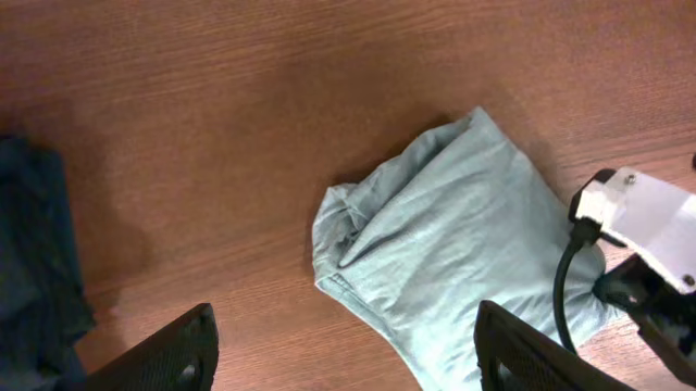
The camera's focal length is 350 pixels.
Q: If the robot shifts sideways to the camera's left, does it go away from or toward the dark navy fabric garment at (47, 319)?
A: Toward.
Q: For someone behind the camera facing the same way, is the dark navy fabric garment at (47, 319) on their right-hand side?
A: No.
